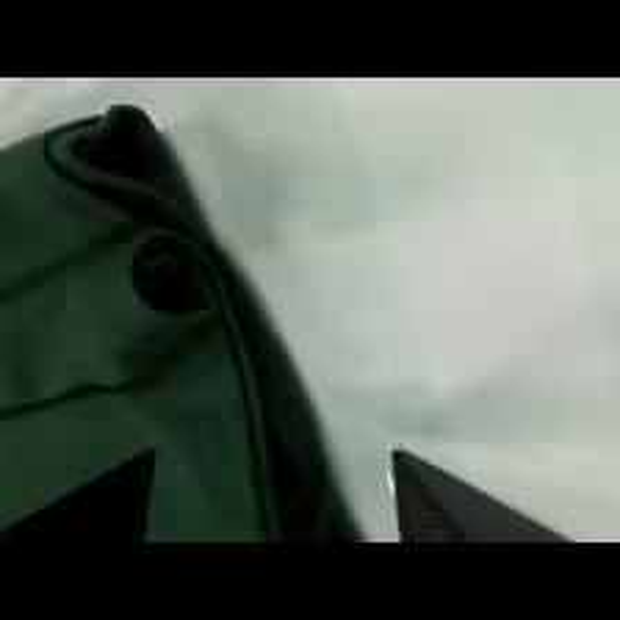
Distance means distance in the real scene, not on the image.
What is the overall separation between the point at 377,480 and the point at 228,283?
0.078 metres

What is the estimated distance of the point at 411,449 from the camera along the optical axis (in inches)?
7.44

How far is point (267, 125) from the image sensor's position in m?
0.163

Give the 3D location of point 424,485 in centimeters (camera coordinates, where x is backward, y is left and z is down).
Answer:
(-16.7, -4.1, 3.7)

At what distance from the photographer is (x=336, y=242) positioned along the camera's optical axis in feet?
0.554

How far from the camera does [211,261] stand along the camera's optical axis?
188mm

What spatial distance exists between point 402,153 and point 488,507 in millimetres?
85

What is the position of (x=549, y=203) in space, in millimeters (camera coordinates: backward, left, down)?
(-136, -60, -30)

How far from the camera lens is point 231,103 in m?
0.166

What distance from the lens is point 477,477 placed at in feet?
0.597

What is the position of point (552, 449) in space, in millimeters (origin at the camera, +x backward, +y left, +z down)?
(-165, -73, 27)

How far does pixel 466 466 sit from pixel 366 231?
7.5 centimetres

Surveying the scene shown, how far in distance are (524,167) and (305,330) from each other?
7.6 cm

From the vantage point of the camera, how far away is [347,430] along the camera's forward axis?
199mm

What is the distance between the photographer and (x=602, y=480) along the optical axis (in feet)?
0.531

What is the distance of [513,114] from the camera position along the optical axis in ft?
0.430

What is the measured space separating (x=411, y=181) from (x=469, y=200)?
0.047 feet

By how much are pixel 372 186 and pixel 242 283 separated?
0.052m
